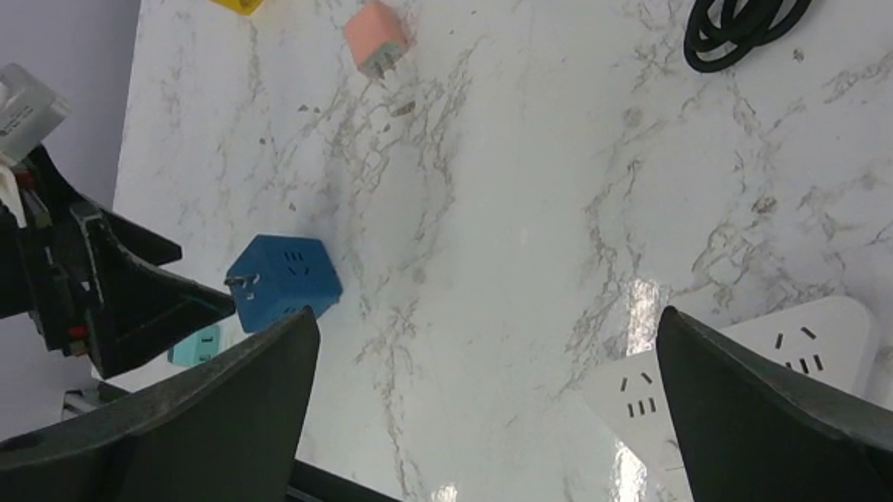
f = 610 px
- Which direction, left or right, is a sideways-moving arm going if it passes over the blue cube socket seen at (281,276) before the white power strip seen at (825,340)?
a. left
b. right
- b
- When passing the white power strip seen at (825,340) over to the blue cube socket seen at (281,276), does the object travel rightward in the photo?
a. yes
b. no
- b
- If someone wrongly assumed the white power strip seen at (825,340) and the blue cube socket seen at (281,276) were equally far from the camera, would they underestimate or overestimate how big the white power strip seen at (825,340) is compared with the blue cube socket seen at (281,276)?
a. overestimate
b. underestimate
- a
